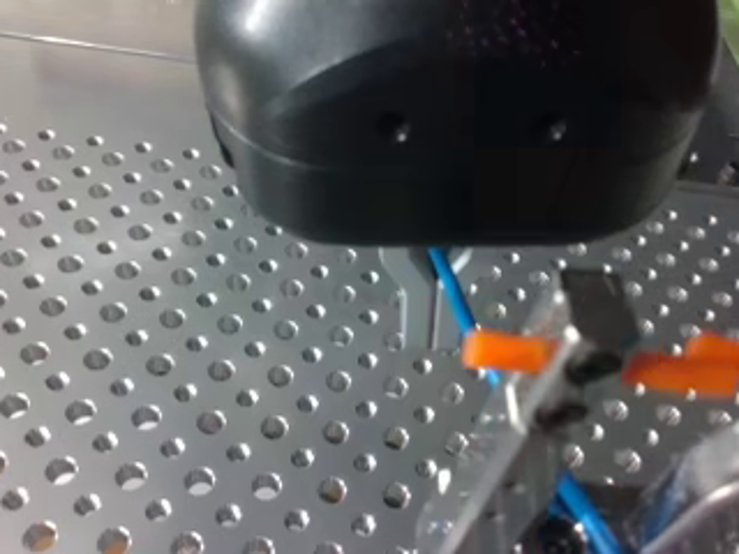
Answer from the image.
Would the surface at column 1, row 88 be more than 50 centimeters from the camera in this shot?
No
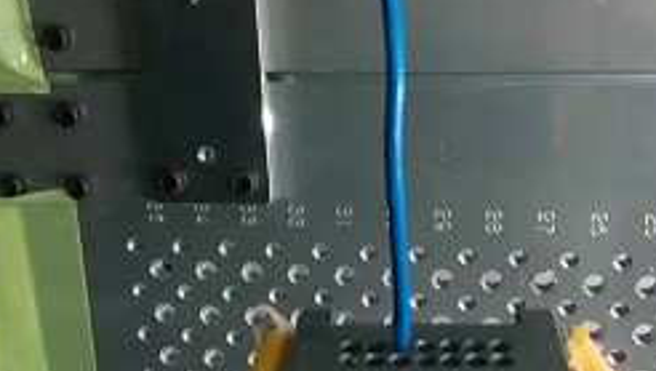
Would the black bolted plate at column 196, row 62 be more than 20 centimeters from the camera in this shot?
Yes
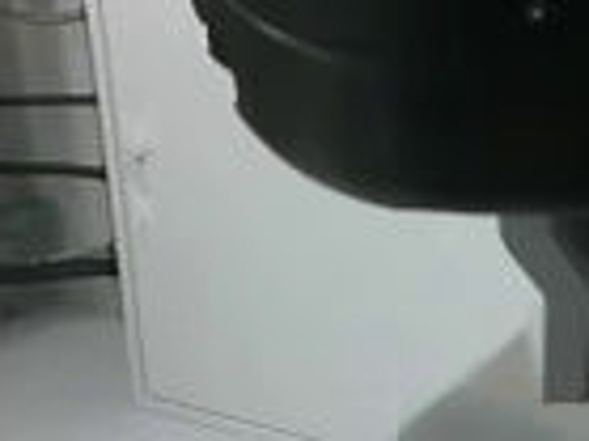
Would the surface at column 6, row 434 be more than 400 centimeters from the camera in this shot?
No
